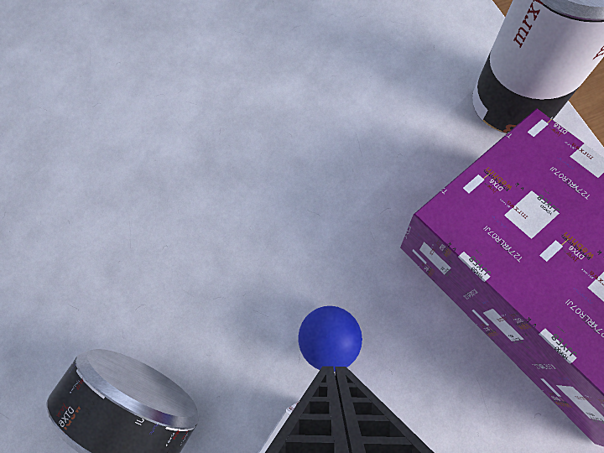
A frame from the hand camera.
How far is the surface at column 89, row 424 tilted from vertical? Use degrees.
83°.
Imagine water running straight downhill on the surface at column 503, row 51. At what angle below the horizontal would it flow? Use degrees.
90°.
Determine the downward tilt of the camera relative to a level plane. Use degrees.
70°.
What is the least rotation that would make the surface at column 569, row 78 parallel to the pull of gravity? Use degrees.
0°.
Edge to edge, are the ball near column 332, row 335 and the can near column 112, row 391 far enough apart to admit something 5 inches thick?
No.
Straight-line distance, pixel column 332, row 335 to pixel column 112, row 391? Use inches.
5 inches.
